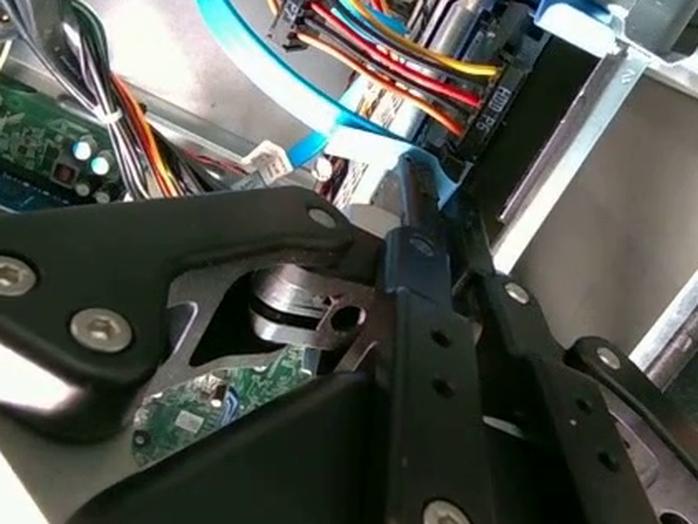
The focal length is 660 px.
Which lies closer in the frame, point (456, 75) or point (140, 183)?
point (456, 75)

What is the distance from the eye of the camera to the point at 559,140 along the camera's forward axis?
15.4 centimetres

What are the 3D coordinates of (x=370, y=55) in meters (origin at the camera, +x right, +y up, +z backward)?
(0.005, 0.045, -0.143)

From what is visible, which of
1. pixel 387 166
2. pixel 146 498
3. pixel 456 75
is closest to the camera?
pixel 146 498

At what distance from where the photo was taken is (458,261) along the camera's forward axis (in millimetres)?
133

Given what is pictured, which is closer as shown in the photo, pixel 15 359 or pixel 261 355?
pixel 15 359

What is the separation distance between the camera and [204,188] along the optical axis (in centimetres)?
25.4

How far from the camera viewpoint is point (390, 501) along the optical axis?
64 mm

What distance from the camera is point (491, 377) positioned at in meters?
0.107

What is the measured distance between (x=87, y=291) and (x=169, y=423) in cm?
30.8

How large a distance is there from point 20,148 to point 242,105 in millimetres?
101

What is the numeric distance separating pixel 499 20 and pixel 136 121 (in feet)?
0.471

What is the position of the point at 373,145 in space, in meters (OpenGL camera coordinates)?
(0.006, 0.029, -0.160)

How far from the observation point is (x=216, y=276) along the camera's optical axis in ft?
0.310

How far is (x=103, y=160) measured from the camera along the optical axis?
0.293 m

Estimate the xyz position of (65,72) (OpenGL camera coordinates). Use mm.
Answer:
(-96, 64, -225)

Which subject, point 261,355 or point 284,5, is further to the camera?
point 284,5

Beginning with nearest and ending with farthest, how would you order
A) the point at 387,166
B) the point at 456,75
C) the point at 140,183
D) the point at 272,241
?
the point at 272,241, the point at 456,75, the point at 387,166, the point at 140,183

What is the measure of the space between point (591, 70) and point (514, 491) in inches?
4.08

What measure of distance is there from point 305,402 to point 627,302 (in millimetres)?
167

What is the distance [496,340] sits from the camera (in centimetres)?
11.0

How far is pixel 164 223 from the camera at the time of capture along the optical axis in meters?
0.093
